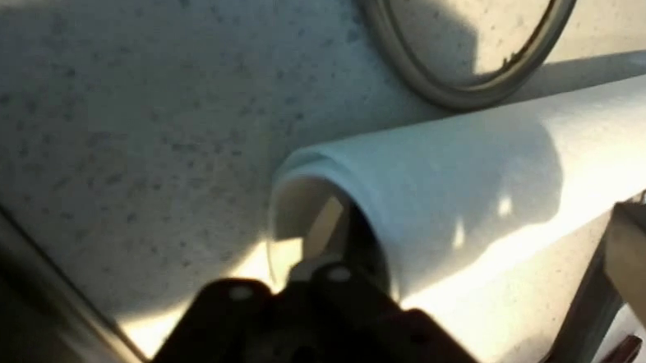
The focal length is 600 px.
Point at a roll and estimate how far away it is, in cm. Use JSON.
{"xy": [473, 186], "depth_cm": 16.0}
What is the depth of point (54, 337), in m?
0.10
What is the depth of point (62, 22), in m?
0.11
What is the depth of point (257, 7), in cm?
14.4
